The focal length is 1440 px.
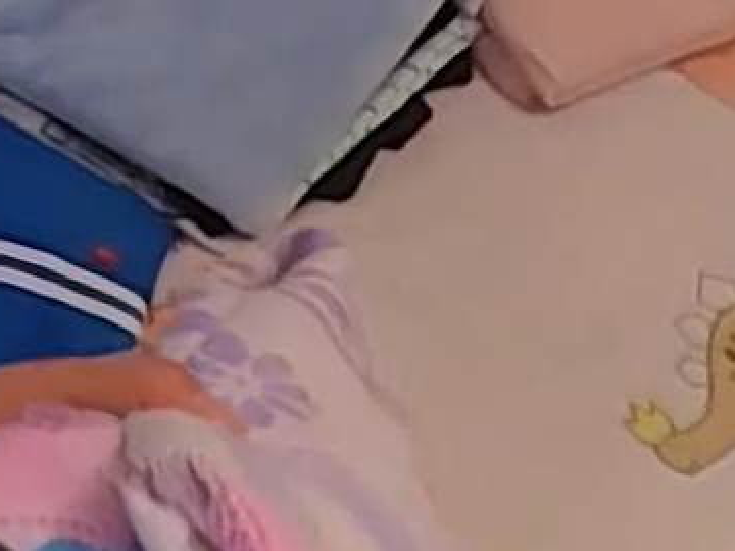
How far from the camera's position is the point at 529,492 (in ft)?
3.34

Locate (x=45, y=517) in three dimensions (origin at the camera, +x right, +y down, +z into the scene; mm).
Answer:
(-71, 53, 319)

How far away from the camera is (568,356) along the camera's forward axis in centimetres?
105.3

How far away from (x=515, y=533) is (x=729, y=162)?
371 millimetres

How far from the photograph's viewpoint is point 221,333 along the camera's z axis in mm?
454

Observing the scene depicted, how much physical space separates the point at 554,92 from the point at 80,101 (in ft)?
1.28

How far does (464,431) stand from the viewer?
103.3cm

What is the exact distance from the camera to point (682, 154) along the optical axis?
46.54 inches

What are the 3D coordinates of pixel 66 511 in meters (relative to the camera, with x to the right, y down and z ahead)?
(-0.067, 0.052, 0.322)

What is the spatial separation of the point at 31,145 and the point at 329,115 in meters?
0.23

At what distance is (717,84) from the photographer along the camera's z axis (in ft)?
4.07

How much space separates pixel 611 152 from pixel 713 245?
0.11 metres

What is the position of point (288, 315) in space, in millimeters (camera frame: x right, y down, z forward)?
(-27, 13, 485)

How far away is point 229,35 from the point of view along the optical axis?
3.554 ft

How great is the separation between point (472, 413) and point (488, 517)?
7.2 cm

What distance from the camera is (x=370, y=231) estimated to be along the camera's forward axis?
1.10 metres

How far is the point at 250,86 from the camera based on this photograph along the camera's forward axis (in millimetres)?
1066
